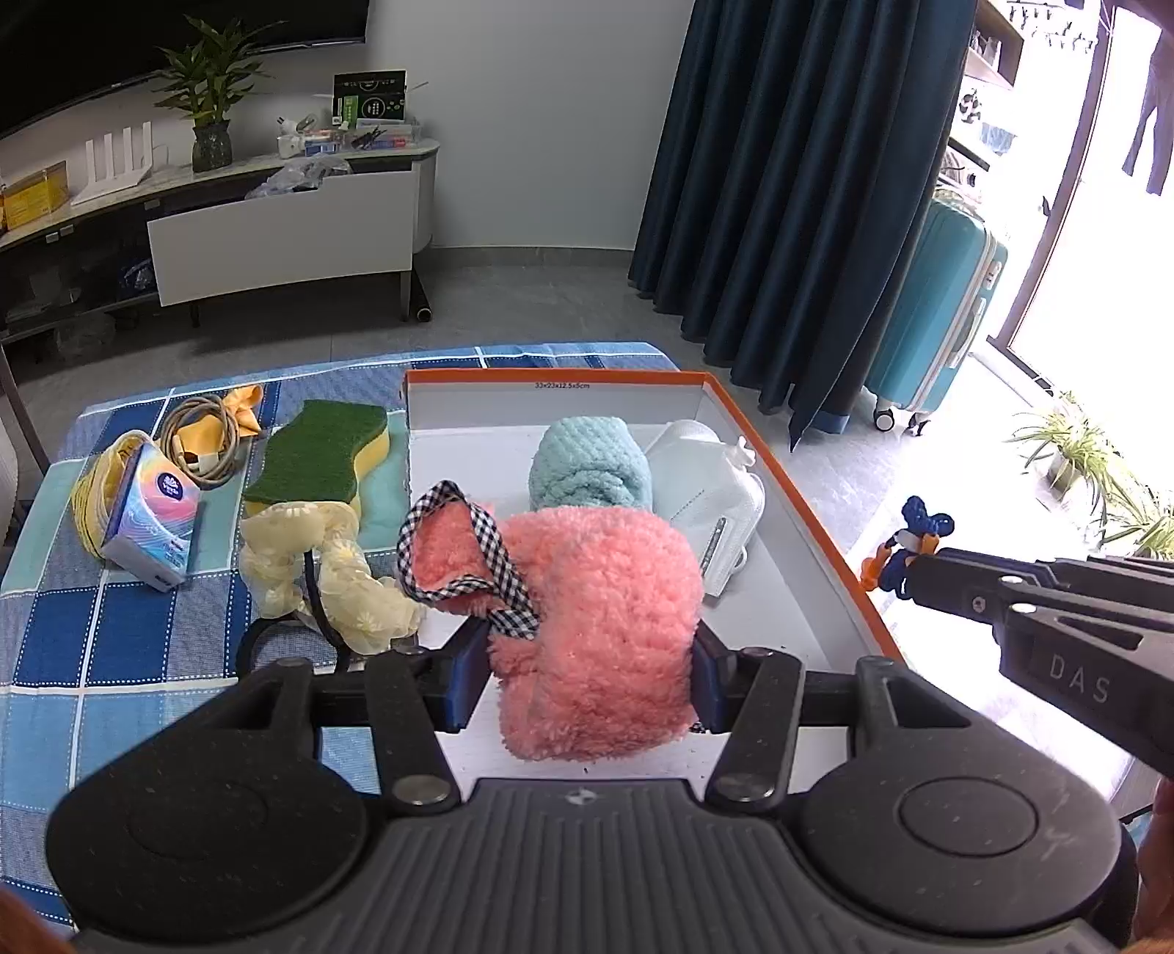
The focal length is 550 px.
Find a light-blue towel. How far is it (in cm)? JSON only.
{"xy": [588, 461], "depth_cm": 27.4}
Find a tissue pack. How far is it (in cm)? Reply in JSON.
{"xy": [152, 514], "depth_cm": 23.4}
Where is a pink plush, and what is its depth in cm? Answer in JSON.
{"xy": [613, 581], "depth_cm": 12.2}
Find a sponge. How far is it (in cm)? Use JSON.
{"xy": [320, 459], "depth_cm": 30.5}
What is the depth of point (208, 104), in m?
0.773
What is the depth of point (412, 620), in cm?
25.3
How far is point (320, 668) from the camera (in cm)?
24.0
